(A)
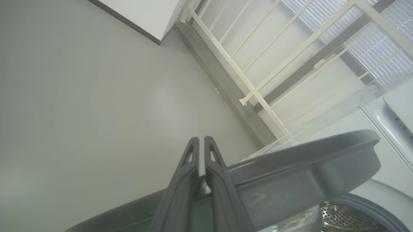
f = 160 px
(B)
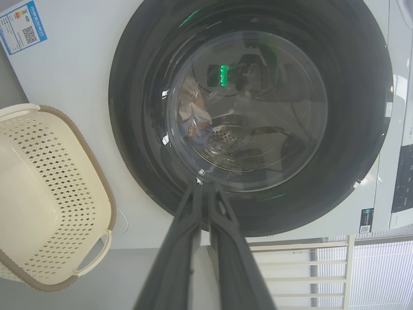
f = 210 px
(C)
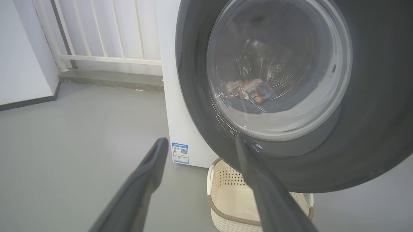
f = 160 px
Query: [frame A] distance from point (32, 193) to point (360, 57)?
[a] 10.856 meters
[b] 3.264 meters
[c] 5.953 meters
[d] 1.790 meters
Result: d
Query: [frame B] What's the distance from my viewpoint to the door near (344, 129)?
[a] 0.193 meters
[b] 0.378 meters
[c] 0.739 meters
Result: b
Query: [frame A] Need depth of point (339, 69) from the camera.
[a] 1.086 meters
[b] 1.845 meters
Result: a
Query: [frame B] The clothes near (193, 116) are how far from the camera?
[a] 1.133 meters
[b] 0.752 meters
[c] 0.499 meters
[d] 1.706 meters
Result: c
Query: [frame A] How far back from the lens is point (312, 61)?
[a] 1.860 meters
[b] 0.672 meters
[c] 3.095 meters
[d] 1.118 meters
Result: d
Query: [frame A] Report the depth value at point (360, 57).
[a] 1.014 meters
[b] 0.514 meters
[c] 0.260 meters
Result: a
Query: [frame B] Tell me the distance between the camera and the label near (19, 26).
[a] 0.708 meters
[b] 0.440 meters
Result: b
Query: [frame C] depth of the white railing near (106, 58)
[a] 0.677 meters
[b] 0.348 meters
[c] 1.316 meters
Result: c
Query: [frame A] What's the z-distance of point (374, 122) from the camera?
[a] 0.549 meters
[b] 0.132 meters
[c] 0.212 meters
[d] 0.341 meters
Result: d
